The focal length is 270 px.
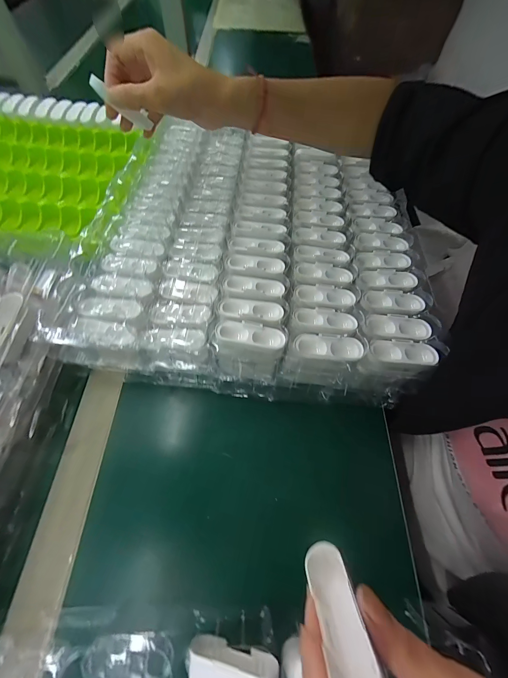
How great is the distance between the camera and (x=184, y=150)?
1.450 feet

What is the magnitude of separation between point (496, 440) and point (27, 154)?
790 millimetres

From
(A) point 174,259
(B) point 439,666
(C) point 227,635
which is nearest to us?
(B) point 439,666

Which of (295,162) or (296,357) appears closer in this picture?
(296,357)

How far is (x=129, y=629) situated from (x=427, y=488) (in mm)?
322

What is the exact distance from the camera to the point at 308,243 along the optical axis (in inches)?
13.08

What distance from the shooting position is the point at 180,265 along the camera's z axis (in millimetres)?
323

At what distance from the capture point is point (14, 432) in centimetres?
25.4

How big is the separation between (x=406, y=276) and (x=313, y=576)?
0.977 ft

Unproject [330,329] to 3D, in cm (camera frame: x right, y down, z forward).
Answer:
(7.7, -0.9, 26.9)

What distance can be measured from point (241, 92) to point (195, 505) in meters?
0.656

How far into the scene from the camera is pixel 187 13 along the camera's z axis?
133.9 centimetres

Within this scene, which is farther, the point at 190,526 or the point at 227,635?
the point at 190,526

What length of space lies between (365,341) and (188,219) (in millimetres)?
274

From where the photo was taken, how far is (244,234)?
1.084 feet

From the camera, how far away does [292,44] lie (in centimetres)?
90.6

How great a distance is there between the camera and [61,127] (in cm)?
52.1

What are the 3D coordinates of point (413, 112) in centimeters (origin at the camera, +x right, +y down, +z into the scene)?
(17.0, -24.0, 28.4)

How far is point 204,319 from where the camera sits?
0.932 feet

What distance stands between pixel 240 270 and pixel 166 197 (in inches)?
7.46

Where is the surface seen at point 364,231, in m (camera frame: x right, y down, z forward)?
(0.143, -0.139, 0.346)

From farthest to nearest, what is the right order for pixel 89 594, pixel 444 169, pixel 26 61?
pixel 26 61
pixel 89 594
pixel 444 169
